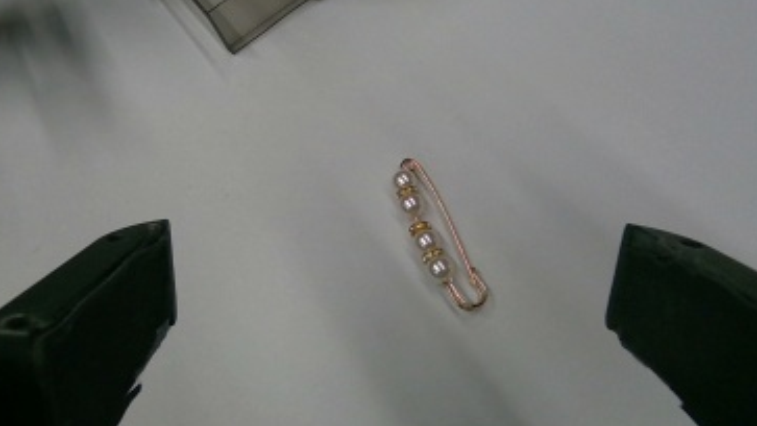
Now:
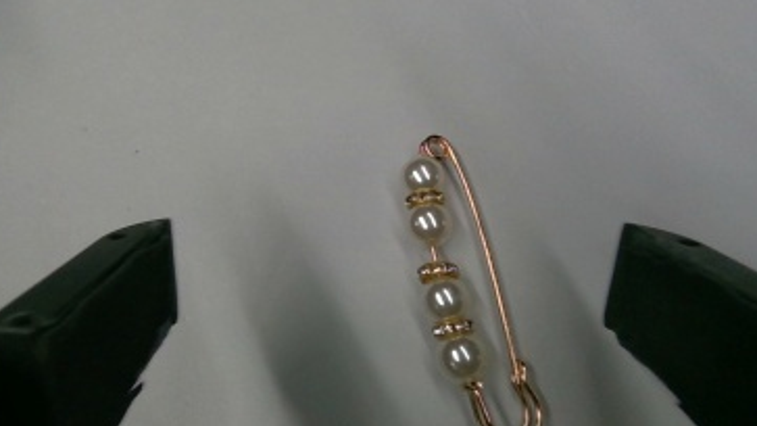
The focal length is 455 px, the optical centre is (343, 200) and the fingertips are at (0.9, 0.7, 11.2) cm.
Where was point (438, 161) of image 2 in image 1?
[412, 172]
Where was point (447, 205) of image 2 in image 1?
[420, 194]
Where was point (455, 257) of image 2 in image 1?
[428, 220]
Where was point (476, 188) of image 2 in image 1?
[435, 184]
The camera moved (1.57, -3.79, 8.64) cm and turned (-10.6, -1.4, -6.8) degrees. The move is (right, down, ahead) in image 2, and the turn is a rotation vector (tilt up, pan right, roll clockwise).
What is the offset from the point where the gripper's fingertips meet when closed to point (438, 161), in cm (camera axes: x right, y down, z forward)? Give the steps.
In image 1: (412, 172)
Lens distortion: small
With the camera's turn undone = (412, 172) rotated by (10.6, 1.4, 6.8) degrees = (434, 95)
Disparity in y = 95 - 161 = -66 px
Pixels from centre = 95 - 200 = -105 px
Depth = (focal length * move down - pixels from centre * move ahead) / disparity = (455 * (-3.79) - (-105) * 8.64) / (-66) = (-1724.45 - (-907.2)) / (-66) = -817.25 / (-66) = 12.4 cm
Right of the camera = (x - centre x) * depth / focal length = (438 - 343) * 12.4 / 455 = 2.6 cm
Down from the camera = (y - centre y) * depth / focal length = (161 - 200) * 12.4 / 455 = -1.1 cm
Offset = (right, down, depth) - fingertips = (2.6, -1.1, 12.4) - (0.9, 0.7, 11.2) = (1.7, -1.8, 1.2) cm
Would the fingertips close on that exact spot? no
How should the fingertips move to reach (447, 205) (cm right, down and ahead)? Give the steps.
In image 1: (420, 194)
Lens distortion: small
With the camera's turn undone = (420, 194) rotated by (10.6, 1.4, 6.8) degrees = (438, 119)
Disparity in y = 119 - 205 = -86 px
Pixels from centre = 119 - 200 = -81 px
Depth = (focal length * move down - pixels from centre * move ahead) / disparity = (455 * (-3.79) - (-81) * 8.64) / (-86) = (-1724.45 - (-699.84)) / (-86) = -1024.61 / (-86) = 11.9 cm
Right of the camera = (x - centre x) * depth / focal length = (447 - 343) * 11.9 / 455 = 2.7 cm
Down from the camera = (y - centre y) * depth / focal length = (205 - 200) * 11.9 / 455 = 0.1 cm
Offset = (right, down, depth) - fingertips = (2.7, 0.1, 11.9) - (0.9, 0.7, 11.2) = (1.8, -0.6, 0.7) cm
Would the fingertips close on that exact spot? maybe
